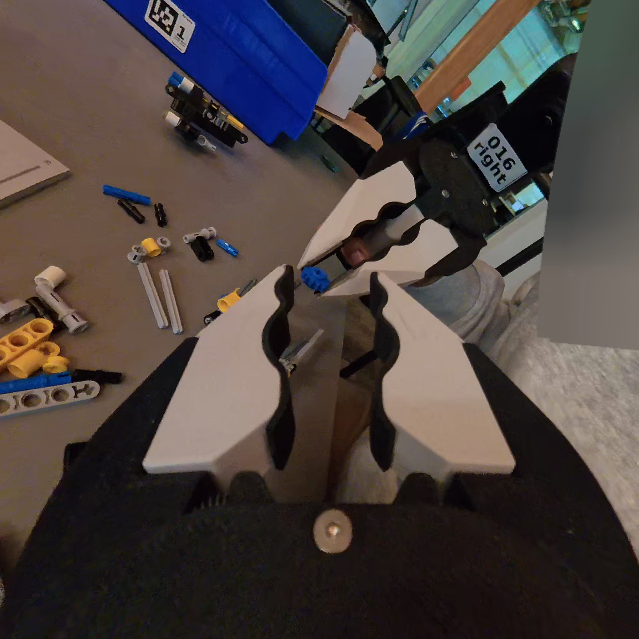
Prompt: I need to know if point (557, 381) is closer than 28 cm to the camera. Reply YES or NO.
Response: YES

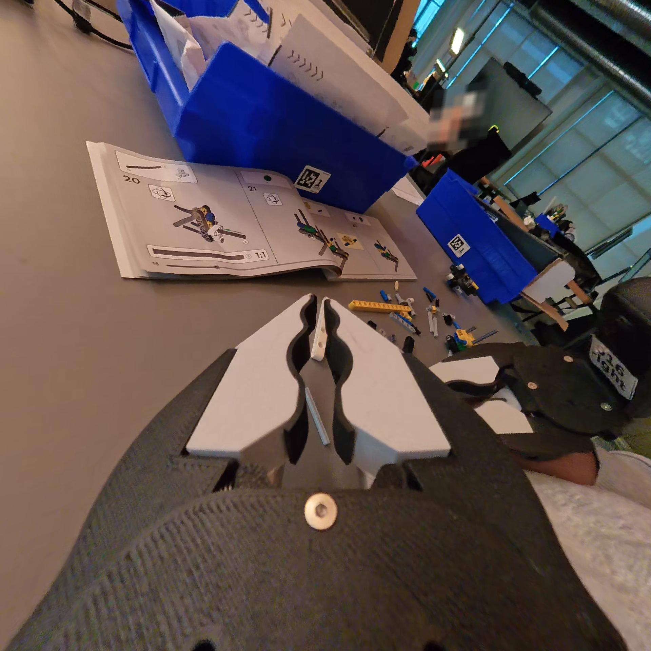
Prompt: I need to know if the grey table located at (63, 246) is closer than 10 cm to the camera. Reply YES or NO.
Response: NO

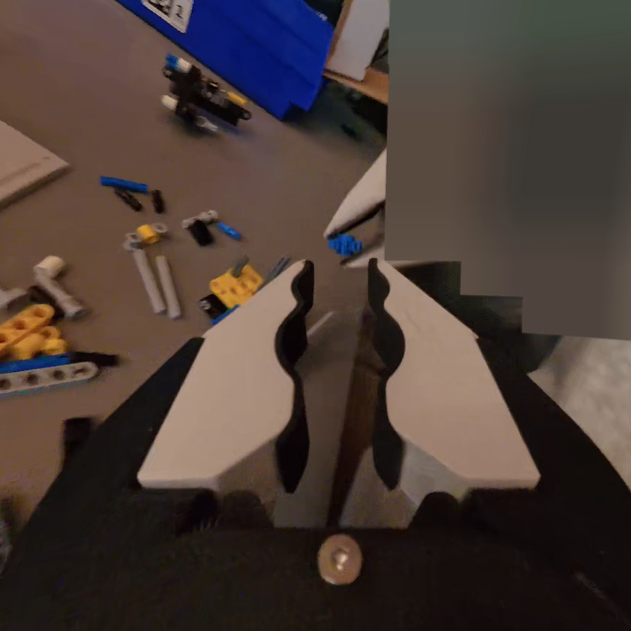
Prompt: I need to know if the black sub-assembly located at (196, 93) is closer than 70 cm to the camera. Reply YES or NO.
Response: YES

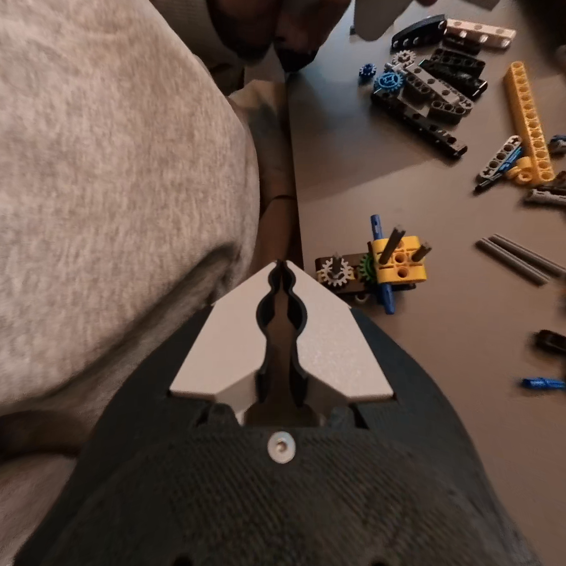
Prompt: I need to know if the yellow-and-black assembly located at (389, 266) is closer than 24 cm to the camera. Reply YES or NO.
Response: YES

